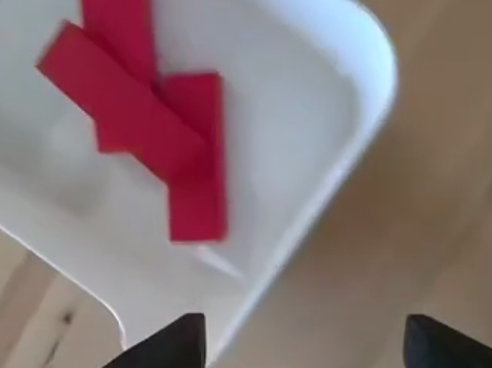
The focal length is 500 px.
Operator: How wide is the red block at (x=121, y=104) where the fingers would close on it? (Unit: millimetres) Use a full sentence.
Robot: Edge to edge, the red block at (x=121, y=104) spans 25 millimetres.
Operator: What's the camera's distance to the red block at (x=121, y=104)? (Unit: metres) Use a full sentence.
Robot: The red block at (x=121, y=104) sits 0.208 metres from the camera.
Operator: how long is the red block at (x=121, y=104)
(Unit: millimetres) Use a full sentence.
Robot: The overall length of the red block at (x=121, y=104) works out to 79 millimetres.
